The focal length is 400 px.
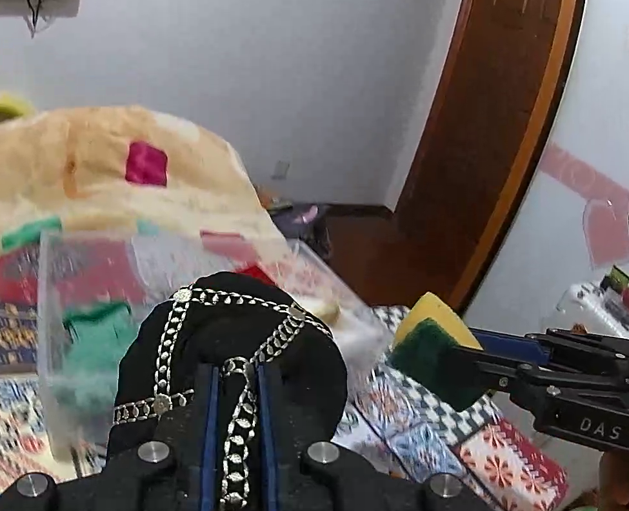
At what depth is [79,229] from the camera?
474mm

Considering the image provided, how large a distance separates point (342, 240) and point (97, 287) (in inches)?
69.37

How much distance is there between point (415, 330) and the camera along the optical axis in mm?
203

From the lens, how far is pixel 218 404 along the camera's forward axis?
0.317 feet

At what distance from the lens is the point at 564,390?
14.4 centimetres

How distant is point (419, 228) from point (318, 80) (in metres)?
1.051

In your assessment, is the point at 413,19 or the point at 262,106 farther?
the point at 413,19

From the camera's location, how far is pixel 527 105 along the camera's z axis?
1.674 metres

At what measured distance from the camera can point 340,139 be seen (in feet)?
6.711

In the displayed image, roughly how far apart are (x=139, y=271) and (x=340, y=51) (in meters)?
1.709

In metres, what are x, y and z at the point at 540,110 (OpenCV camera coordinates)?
(0.756, -0.468, 1.083)

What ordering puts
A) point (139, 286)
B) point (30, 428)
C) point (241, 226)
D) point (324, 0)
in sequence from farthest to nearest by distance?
point (324, 0)
point (241, 226)
point (139, 286)
point (30, 428)

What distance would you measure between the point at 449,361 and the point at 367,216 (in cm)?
231.1

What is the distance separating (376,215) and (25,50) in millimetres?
2124

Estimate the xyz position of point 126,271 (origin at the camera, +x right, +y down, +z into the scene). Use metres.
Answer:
(-0.196, 0.016, 0.383)

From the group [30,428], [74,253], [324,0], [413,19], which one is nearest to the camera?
[30,428]

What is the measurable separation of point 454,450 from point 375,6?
198.9 cm

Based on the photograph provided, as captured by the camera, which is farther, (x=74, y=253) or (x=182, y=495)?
(x=74, y=253)

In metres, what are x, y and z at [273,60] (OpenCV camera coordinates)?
(-0.147, -0.854, 1.582)

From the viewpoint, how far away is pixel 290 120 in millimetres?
1811

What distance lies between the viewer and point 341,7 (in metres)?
1.607

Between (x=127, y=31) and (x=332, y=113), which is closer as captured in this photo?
(x=127, y=31)

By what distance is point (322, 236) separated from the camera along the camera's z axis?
1747mm
